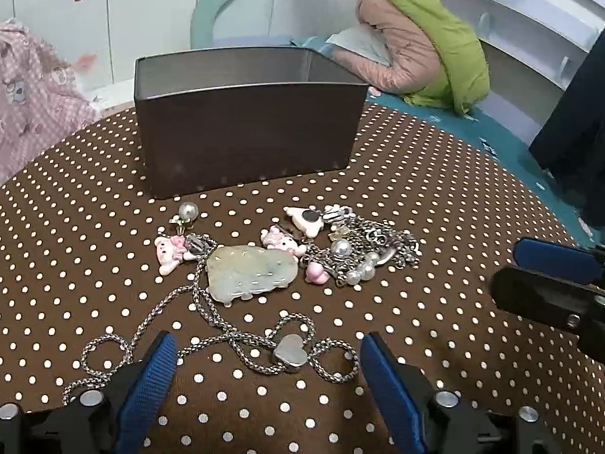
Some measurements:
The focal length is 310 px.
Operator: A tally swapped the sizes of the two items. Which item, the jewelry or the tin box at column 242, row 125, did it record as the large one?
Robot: The jewelry
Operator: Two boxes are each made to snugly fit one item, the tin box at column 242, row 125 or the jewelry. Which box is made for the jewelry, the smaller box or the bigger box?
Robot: The smaller box
